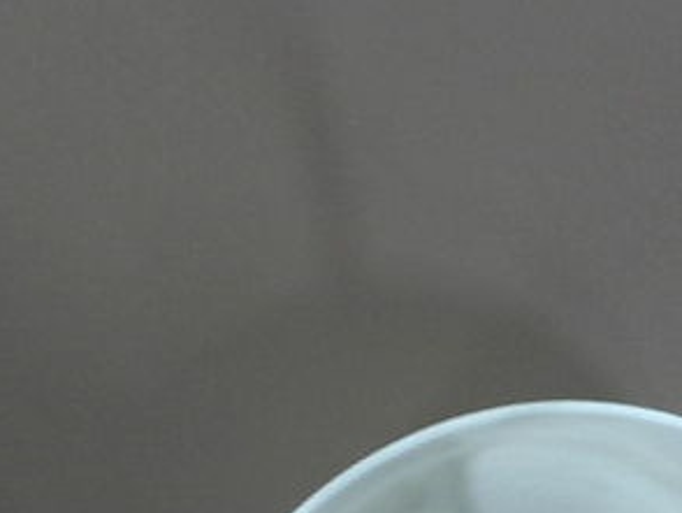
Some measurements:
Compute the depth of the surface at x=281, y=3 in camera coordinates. 0.206 meters from the camera.
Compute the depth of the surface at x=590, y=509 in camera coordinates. 0.198 meters from the camera.
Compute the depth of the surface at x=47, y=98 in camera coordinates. 0.206 meters from the camera.
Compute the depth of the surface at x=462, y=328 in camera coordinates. 0.204 meters from the camera.
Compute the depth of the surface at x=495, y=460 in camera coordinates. 0.197 meters from the camera.
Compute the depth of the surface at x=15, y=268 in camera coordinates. 0.205 meters from the camera.
